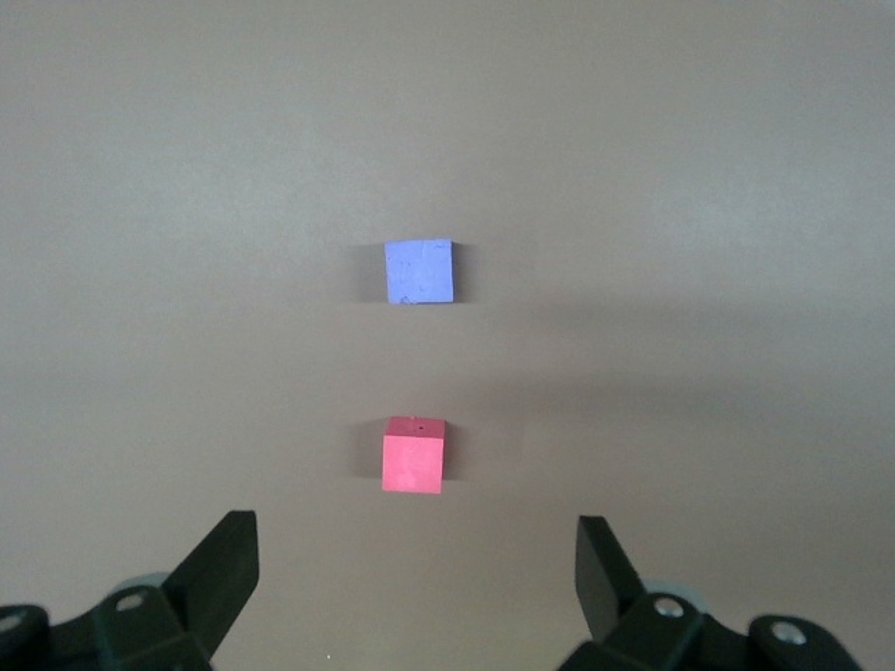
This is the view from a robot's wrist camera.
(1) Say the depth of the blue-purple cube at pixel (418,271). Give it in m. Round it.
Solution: The depth is 0.51 meters.
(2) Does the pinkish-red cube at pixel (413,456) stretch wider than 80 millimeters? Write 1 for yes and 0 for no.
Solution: 0
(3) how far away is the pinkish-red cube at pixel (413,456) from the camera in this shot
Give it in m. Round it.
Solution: Estimated at 0.54 meters.
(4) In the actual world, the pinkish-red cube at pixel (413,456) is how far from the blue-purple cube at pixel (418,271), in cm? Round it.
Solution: Approximately 18 centimeters.
